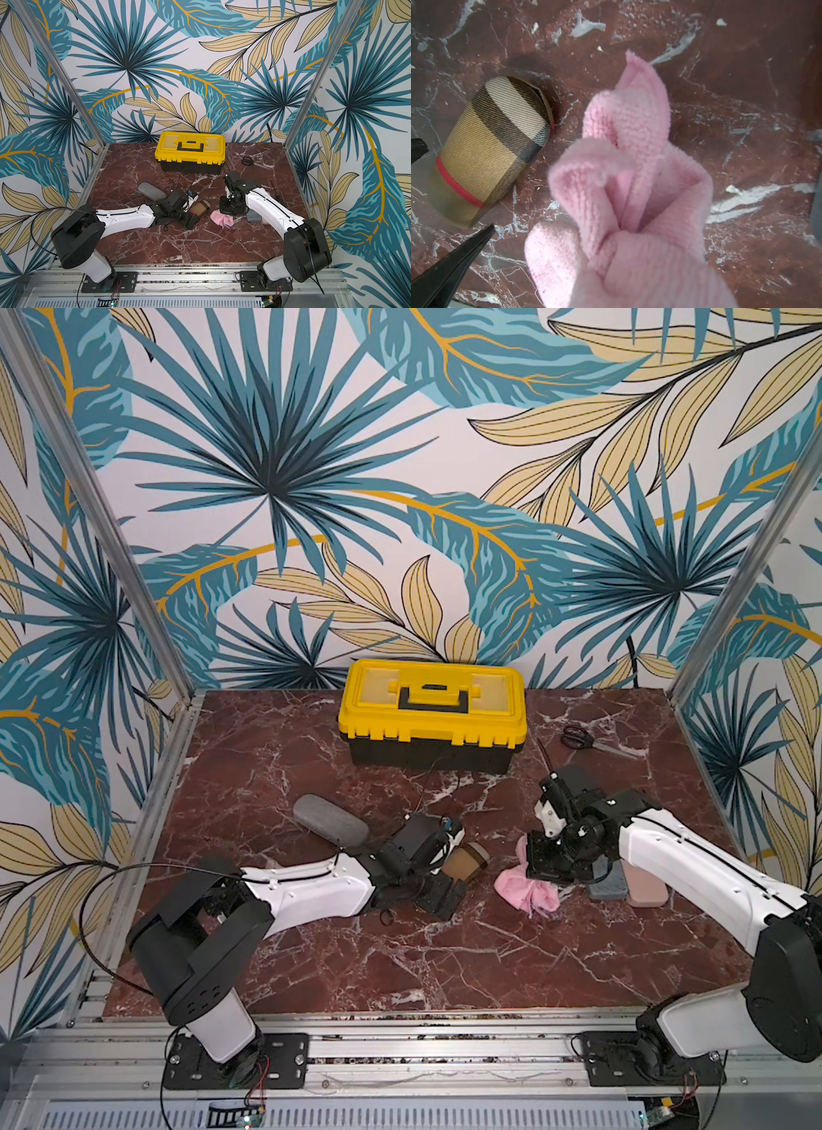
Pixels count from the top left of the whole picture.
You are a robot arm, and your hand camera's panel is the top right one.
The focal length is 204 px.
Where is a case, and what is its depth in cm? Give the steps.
Pixel: (488, 149)
Edge pixels: (455, 125), (519, 174)
Span in pixels = √((519 − 455)² + (174 − 125)²) = 81 px
Physical span ≈ 5.8 cm
Distance from the camera = focal length × physical span / span in pixels = 204 × 5.8 / 81 = 14.6 cm
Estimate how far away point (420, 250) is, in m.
0.293
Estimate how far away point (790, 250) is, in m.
0.149
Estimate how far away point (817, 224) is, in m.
0.125
